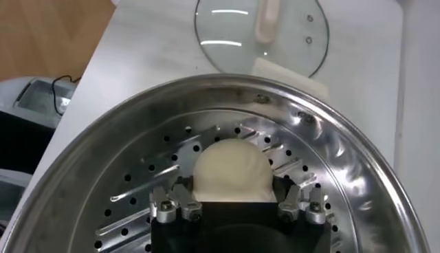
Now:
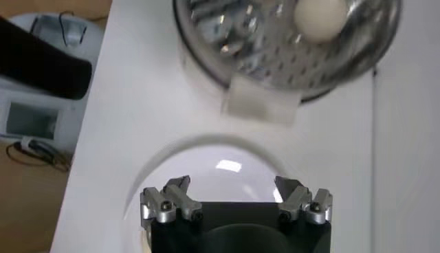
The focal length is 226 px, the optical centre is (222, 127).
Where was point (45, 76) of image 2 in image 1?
[10, 158]
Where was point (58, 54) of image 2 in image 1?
[33, 132]
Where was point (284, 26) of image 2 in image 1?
out of view
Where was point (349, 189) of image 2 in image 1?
out of view
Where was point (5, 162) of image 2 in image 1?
out of view
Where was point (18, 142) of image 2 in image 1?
out of view
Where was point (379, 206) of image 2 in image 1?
out of view
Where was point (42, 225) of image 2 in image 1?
out of view
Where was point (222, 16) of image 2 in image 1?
out of view
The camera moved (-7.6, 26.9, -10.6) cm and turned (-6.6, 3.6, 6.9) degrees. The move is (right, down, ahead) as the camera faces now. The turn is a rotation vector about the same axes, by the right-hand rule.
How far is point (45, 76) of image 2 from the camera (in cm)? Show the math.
In image 1: (10, 158)
Lens distortion: small
Without the rotation = (10, 158) rotated by (6.6, -3.6, -6.9) degrees = (-10, 160)
Parallax in y = 160 - 76 = 84 px
Pixels from centre = 160 - 127 = 33 px
Depth = (focal length * move down - pixels from centre * move ahead) / parallax = (226 * 26.9 - 33 * (-10.6)) / 84 = (6079.4 - (-349.8)) / 84 = 6429.2 / 84 = 76.5 cm
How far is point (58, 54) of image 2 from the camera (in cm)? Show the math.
In image 1: (33, 132)
Lens distortion: small
Without the rotation = (33, 132) rotated by (6.6, -3.6, -6.9) degrees = (8, 130)
Parallax in y = 130 - 54 = 76 px
Pixels from centre = 130 - 127 = 3 px
Depth = (focal length * move down - pixels from centre * move ahead) / parallax = (226 * 26.9 - 3 * (-10.6)) / 76 = (6079.4 - (-31.8)) / 76 = 6111.2 / 76 = 80.4 cm
